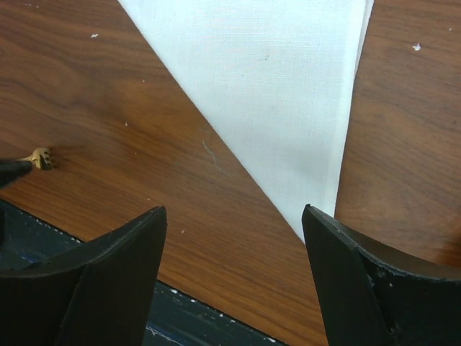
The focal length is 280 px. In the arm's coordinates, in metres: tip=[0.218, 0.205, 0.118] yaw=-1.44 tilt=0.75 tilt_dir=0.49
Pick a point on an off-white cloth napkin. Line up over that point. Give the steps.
Off-white cloth napkin: pixel (266, 68)
Spot straight below the gripper: (271, 177)
Error right in the image: about -0.004 m
Error up in the image: about 0.089 m
Image right, in the arm's axes = (cos(yaw), sin(yaw)) = (cos(-1.44), sin(-1.44)) = (0.130, -0.991)
Image up, in the arm's axes = (-sin(yaw), cos(yaw)) = (0.991, 0.130)
Move = error right * image right + error up * image up = -0.004 * (0.130, -0.991) + 0.089 * (0.991, 0.130) = (0.088, 0.016) m
New position = tip + move = (0.218, 0.205) + (0.088, 0.016) = (0.306, 0.221) m
Length of the move = sqrt(0.088^2 + 0.016^2) = 0.089 m
Lined up to begin with (within 0.02 m)? 0.089 >= 0.02, so no
